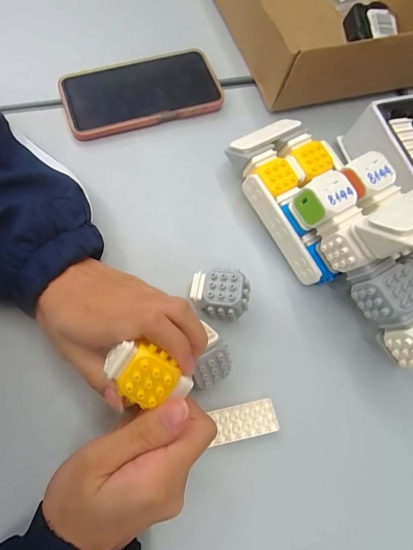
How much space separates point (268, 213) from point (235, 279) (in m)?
0.07

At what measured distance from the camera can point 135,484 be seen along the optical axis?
17.4cm

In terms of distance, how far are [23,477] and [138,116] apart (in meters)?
0.34

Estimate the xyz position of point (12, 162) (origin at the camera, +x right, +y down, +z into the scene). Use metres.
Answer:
(-0.170, -0.099, 0.262)

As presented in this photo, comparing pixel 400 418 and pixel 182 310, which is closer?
pixel 182 310

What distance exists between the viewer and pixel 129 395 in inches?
7.48

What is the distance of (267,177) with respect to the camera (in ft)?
0.96

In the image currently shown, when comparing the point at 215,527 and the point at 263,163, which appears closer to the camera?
the point at 215,527

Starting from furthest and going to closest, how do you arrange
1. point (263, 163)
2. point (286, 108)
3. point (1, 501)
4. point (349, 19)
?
point (349, 19)
point (286, 108)
point (263, 163)
point (1, 501)

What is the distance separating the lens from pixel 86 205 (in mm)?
271

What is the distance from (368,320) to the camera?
1.050ft

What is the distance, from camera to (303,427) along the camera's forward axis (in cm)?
27.8

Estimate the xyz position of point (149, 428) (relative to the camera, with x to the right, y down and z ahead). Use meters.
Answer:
(-0.034, 0.086, 0.186)

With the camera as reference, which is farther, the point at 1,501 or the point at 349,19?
the point at 349,19

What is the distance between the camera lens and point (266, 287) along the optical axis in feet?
1.01

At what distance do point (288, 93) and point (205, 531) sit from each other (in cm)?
39.4

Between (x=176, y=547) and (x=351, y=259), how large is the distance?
0.769 ft

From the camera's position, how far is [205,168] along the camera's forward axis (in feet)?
1.11

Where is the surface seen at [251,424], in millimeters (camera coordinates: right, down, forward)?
(30, 112, 261)

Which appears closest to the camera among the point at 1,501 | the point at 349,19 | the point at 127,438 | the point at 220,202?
the point at 127,438

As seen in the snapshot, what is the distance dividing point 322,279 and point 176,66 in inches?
11.04

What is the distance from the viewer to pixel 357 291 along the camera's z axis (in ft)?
0.87

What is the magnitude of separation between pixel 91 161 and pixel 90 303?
182 mm
